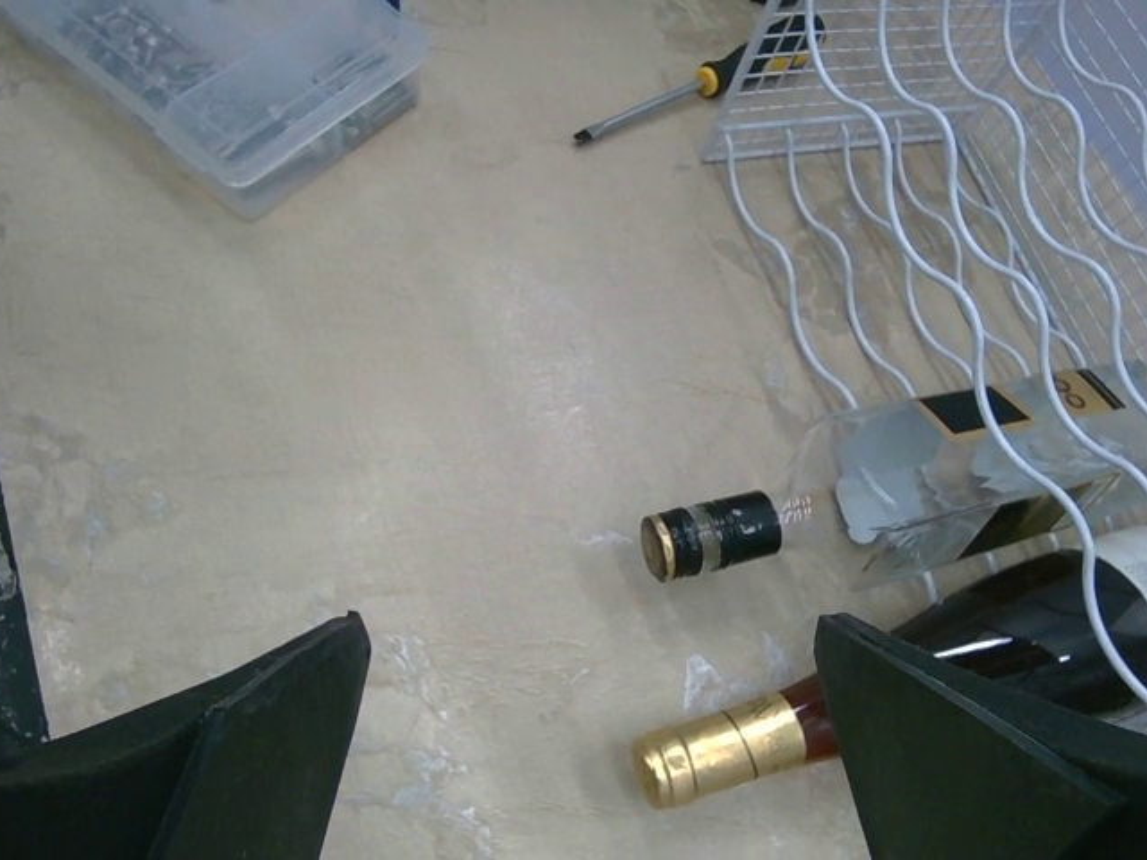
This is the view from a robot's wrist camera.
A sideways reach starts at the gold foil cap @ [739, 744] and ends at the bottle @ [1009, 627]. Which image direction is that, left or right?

Right

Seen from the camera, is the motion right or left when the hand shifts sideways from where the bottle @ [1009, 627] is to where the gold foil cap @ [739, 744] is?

Left

